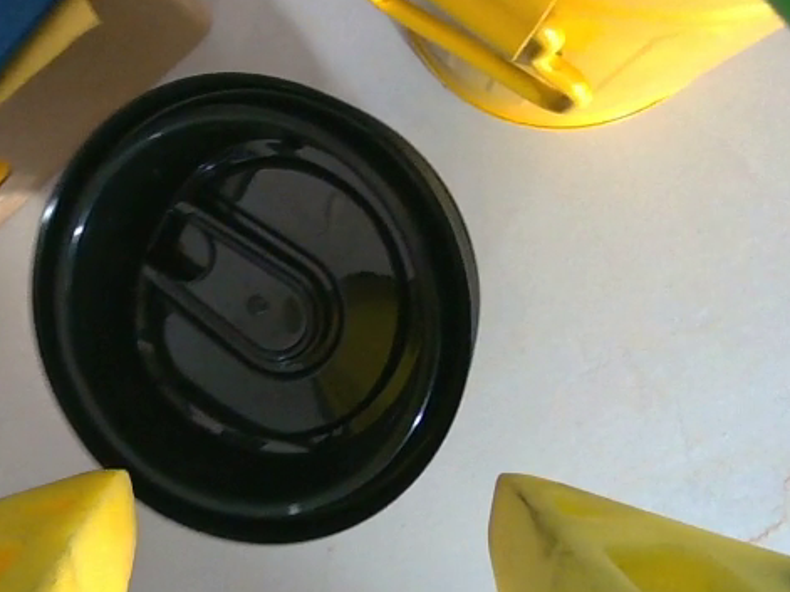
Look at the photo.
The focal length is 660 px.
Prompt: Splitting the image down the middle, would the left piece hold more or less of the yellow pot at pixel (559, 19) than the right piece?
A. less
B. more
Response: A.

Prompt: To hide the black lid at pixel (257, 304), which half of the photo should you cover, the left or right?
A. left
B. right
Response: A.

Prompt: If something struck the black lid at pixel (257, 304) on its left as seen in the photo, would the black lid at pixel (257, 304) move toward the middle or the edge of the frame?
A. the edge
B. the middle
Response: B.

